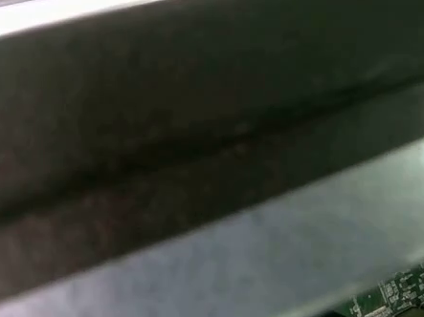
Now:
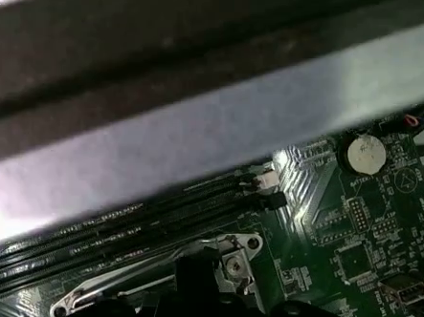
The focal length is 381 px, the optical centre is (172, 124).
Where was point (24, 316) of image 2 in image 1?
out of view
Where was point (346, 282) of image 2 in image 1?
out of view
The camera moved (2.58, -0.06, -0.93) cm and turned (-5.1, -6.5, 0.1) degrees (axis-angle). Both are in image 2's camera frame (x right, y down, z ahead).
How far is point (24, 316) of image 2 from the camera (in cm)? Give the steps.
Match in image 1: out of view, so can't triangulate
Estimated depth ≈ 17.1 cm
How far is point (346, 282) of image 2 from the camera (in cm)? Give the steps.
Match in image 1: out of view, so can't triangulate
Estimated depth ≈ 18.5 cm
